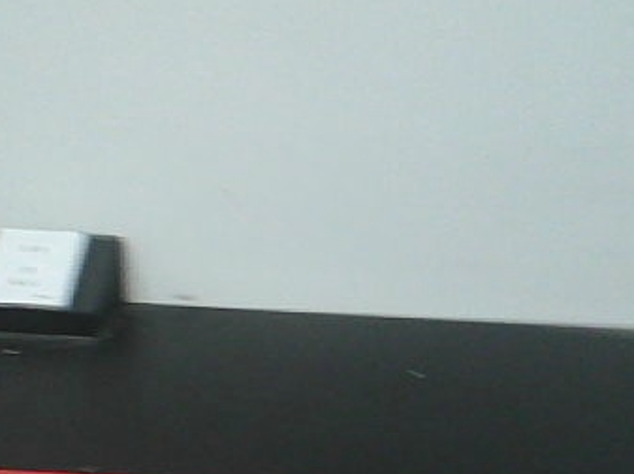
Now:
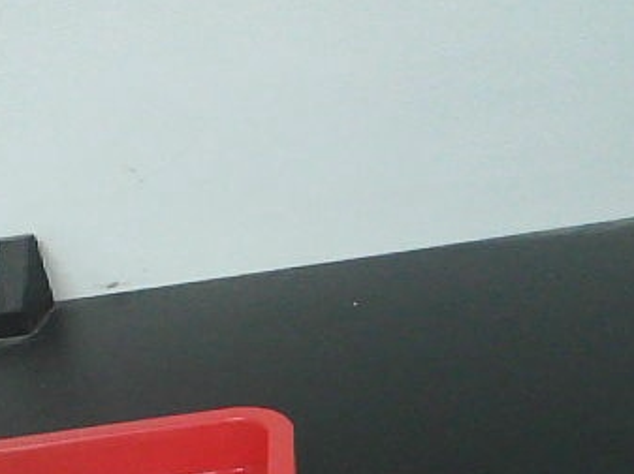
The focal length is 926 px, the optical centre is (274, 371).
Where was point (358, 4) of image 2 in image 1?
[479, 75]
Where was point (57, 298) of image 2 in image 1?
[129, 299]
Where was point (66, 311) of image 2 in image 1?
[137, 317]
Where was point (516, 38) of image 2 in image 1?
[630, 136]
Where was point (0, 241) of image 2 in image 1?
[87, 239]
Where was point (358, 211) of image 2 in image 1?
[437, 272]
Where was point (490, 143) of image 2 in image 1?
[582, 232]
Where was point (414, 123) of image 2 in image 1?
[511, 198]
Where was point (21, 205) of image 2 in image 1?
[112, 206]
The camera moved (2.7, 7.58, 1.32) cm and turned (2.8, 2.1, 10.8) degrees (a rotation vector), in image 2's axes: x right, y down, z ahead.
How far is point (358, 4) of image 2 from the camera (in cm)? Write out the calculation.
Same point in image 1: (479, 75)
Lens distortion: small
Corrected for the turn = (479, 75) rotated by (-2.8, -2.1, -10.8) degrees = (388, 96)
Disparity in y = 96 - 4 = 92 px
Pixels from centre = 96 - 371 = -275 px
Depth = (focal length * move down - pixels from centre * move ahead) / disparity = (926 * 7.58 - (-275) * 1.32) / 92 = (7019.08 - (-363)) / 92 = 7382.08 / 92 = 80.2 cm
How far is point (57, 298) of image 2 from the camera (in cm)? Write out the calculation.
Same point in image 1: (129, 299)
Lens distortion: small
Corrected for the turn = (129, 299) rotated by (-2.8, -2.1, -10.8) degrees = (88, 376)
Disparity in y = 376 - 298 = 78 px
Pixels from centre = 376 - 371 = 5 px
Depth = (focal length * move down - pixels from centre * move ahead) / disparity = (926 * 7.58 - 5 * 1.32) / 78 = (7019.08 - 6.6) / 78 = 7012.48 / 78 = 89.9 cm
